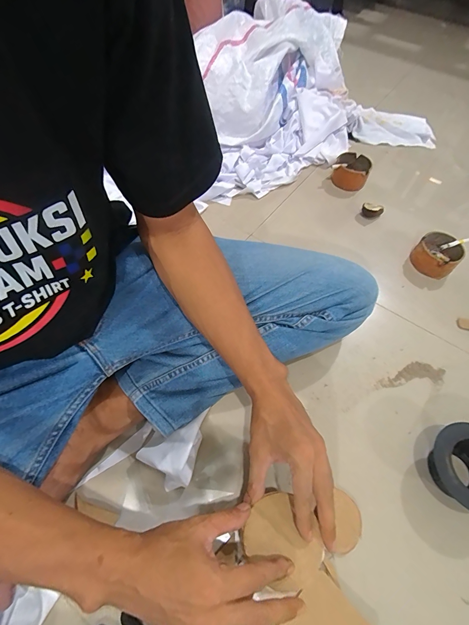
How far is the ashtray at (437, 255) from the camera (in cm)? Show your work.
Edges: (451, 235), (420, 273)
Physical size ~ 10.1 cm
Size in the image = sqrt((451 - 420)**2 + (273 - 235)**2) = 49 px
Focal length ~ 310 px
Distance = focal length * physical size / size in the image = 310 * 10.1 / 49 = 63.9 cm
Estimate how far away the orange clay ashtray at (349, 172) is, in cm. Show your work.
Edges: (354, 152), (340, 189)
Physical size ~ 9.8 cm
Size in the image = sqrt((354 - 340)**2 + (189 - 152)**2) = 40 px
Distance = focal length * physical size / size in the image = 310 * 9.8 / 40 = 76.0 cm
